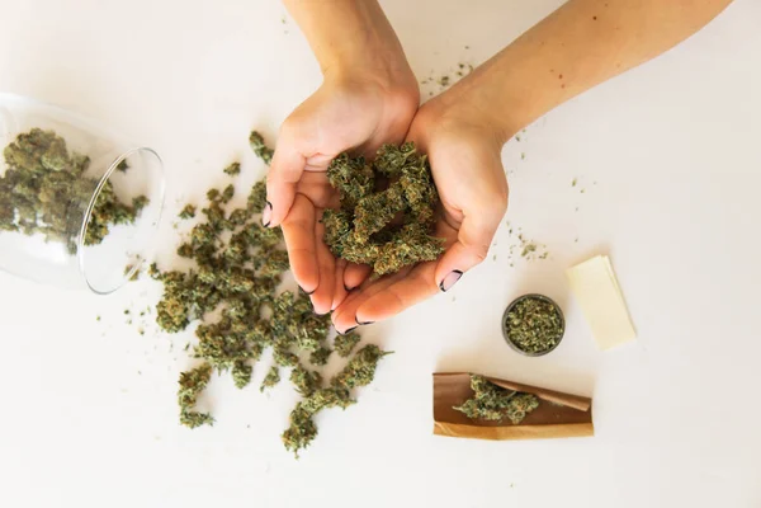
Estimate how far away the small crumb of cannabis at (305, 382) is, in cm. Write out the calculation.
Opposite edges: (296, 365), (314, 392)
Actual span ≈ 2.6 cm
Span in the image = √((314 − 296)² + (392 − 365)²) = 32 px
Focal length ≈ 750 px
Distance from the camera = focal length × actual span ÷ span in the image = 750 × 2.6 ÷ 32 = 60.9 cm
